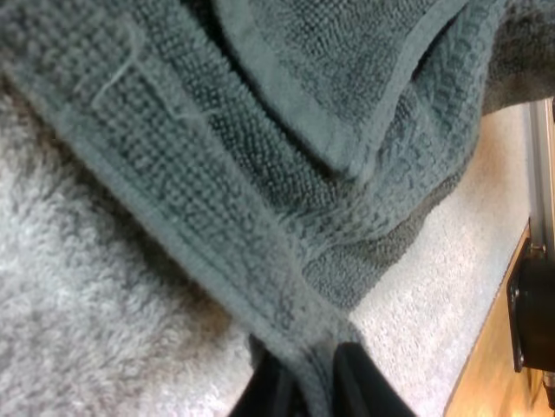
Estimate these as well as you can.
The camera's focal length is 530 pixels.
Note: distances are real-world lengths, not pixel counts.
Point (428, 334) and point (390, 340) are 2 inches apart.
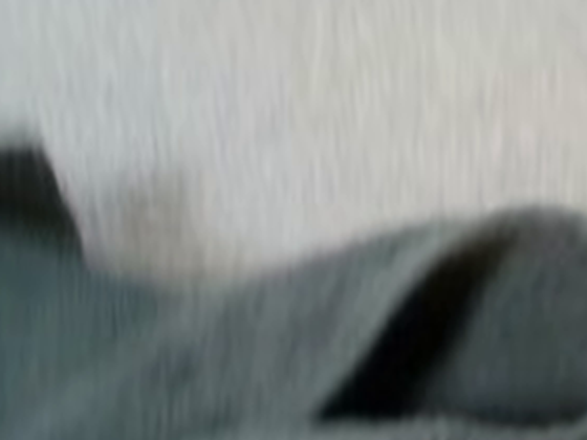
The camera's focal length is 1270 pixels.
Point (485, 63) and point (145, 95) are 5 inches apart.
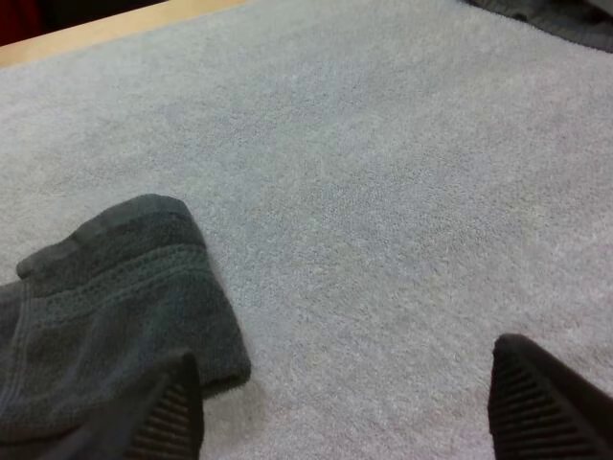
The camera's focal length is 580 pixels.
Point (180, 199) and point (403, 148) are 7 inches apart.
